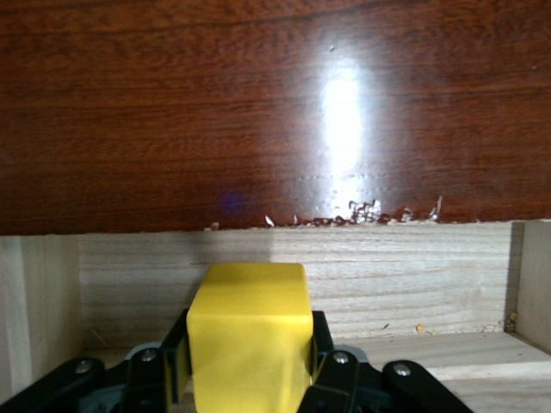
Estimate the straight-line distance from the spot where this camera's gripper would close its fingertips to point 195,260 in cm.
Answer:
7.3

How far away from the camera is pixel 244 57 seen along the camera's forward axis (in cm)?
12.7

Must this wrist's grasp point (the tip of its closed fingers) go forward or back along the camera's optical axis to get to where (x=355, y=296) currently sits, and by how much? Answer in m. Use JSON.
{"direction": "forward", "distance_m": 0.067}

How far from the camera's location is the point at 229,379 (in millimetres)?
140

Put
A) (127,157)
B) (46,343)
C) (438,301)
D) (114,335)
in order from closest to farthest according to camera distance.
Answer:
(127,157), (46,343), (114,335), (438,301)

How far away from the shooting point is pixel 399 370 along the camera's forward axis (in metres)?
0.104

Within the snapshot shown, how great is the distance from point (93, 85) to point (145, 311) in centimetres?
14.8

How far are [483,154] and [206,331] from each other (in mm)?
136

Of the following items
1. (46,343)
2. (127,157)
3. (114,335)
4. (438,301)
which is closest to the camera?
(127,157)

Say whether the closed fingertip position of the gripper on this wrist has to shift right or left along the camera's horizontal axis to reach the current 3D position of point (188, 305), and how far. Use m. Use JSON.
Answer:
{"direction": "left", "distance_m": 0.048}

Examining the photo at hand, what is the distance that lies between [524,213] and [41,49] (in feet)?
0.665

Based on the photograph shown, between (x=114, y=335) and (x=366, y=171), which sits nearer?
(x=366, y=171)

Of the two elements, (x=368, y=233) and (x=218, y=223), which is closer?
(x=218, y=223)

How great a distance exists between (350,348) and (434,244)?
131 mm

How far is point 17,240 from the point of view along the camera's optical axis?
158 millimetres

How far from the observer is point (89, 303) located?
21.3 cm

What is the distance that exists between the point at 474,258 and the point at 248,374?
0.185 metres

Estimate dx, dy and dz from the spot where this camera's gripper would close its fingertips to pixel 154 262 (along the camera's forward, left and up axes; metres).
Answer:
(0.051, 0.069, 0.024)

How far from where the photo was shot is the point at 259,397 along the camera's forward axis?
14.2 centimetres

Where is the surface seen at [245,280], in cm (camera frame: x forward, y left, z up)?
(16.2, 1.5, -3.5)

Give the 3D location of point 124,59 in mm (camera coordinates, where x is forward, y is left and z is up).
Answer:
(123, 57, 55)

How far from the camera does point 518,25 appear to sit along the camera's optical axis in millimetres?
135

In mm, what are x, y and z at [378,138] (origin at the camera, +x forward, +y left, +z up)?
(134, -40, 28)

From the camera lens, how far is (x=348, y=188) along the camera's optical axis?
0.438 ft

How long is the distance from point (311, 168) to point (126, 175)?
0.232 ft

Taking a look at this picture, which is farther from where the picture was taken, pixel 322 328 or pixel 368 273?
pixel 368 273

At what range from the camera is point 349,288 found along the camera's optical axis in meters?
0.230
